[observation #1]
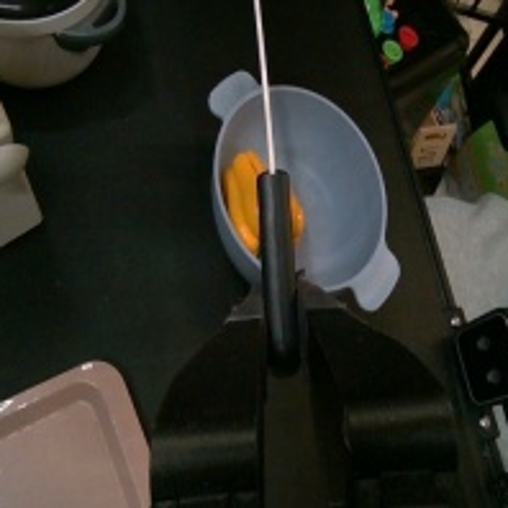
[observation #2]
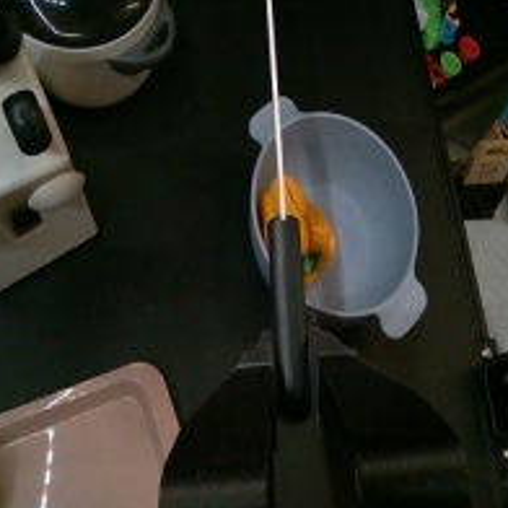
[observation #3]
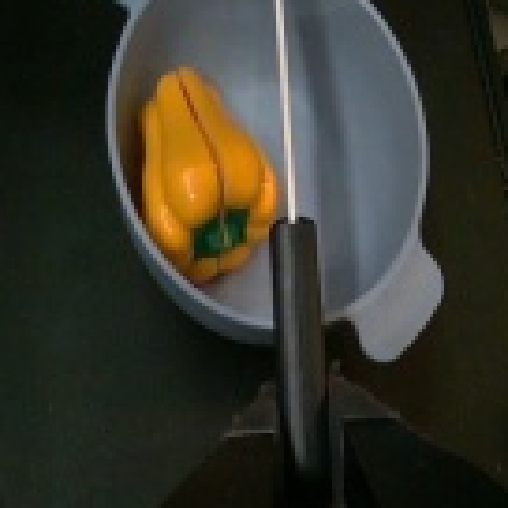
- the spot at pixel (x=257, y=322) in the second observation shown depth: 28.6 centimetres
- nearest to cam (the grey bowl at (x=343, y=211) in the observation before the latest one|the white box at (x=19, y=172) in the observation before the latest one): The white box
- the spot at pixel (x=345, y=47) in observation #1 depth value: 37.5 centimetres
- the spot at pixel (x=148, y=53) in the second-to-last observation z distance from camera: 29.0 centimetres
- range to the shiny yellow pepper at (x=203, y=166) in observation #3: 20.4 centimetres
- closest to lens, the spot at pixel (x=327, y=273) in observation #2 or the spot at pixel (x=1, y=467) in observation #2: The spot at pixel (x=1, y=467) in observation #2
